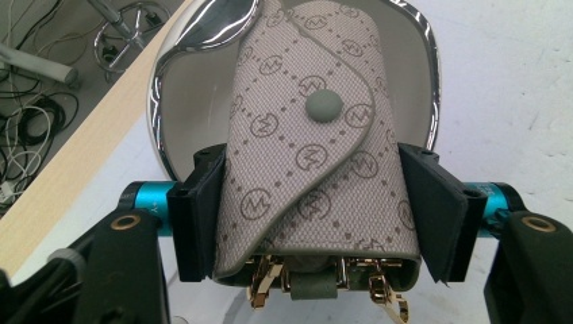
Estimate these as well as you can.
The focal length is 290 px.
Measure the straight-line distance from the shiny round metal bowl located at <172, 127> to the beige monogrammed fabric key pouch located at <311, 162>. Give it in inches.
2.9 in

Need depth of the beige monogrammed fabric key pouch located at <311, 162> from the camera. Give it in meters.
0.071 m

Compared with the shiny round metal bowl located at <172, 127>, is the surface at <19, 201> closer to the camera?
no

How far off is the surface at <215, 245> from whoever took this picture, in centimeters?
7.4 cm

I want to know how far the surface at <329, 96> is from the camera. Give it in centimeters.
7.6 cm

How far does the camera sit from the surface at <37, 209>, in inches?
10.5 in

